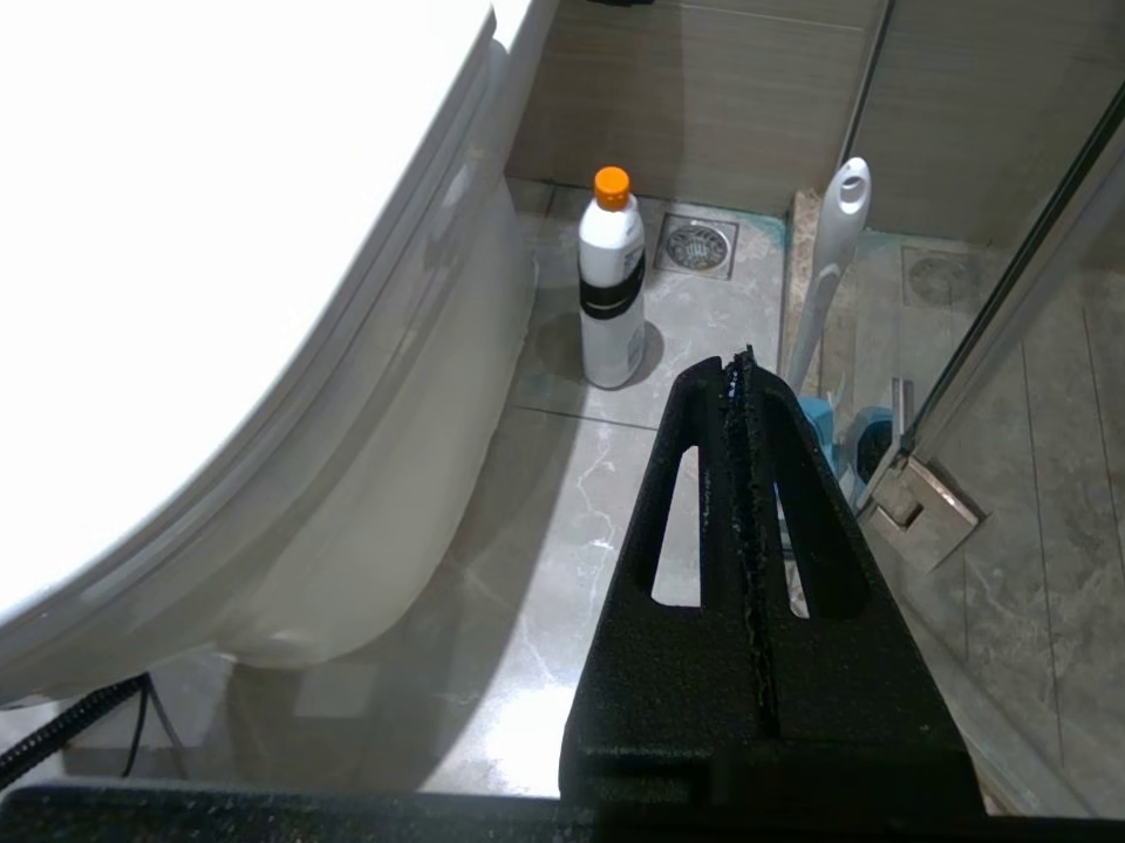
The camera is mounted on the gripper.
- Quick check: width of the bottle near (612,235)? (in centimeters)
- Around 5.9 cm
